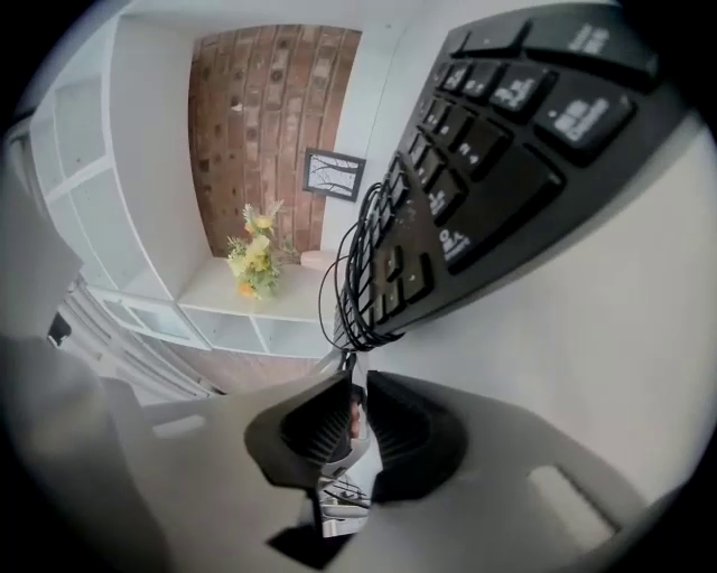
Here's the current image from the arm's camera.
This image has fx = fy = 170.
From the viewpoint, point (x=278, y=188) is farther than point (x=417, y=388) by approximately 374 mm.
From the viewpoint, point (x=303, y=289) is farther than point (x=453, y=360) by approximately 392 mm.
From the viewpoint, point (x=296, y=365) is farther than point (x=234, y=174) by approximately 1025 mm.
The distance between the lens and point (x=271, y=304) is 424 mm.
